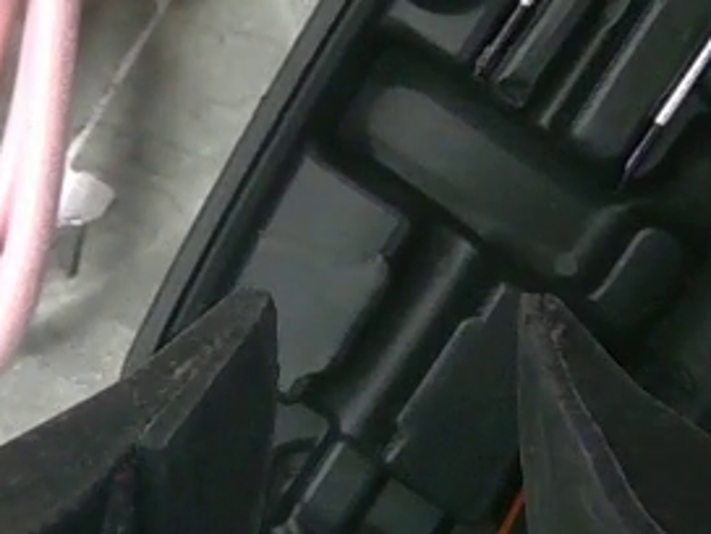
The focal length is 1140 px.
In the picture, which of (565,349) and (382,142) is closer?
(565,349)

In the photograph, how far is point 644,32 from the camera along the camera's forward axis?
18.3 cm

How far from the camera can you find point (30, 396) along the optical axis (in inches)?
8.85

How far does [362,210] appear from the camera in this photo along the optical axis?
0.628 ft

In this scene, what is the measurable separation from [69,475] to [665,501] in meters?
0.04

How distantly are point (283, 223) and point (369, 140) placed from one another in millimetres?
22

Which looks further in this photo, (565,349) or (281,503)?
(281,503)

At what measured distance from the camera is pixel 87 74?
0.22 meters

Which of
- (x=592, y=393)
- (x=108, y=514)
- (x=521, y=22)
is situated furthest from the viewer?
(x=521, y=22)

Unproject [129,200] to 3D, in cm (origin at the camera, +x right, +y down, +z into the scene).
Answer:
(-4.3, -1.3, 21.8)

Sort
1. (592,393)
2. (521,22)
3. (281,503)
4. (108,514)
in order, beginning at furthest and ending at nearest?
(281,503), (521,22), (592,393), (108,514)

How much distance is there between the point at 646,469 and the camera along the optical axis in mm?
87

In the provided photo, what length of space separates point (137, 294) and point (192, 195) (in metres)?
0.02

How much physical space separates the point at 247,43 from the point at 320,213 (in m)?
0.04

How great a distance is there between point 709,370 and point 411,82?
0.07m

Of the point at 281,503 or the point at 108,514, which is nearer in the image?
the point at 108,514

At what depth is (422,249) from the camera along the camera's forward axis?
196 millimetres

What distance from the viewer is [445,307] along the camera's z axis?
194mm

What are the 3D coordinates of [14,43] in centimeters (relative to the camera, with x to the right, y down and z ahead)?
(-5.8, -3.9, 19.6)

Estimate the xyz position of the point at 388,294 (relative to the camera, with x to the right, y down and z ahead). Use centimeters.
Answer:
(0.6, 0.4, 19.5)

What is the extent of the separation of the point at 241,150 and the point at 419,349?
45 mm

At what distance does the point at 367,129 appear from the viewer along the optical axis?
19.9cm

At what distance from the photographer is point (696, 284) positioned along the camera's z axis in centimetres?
18.7
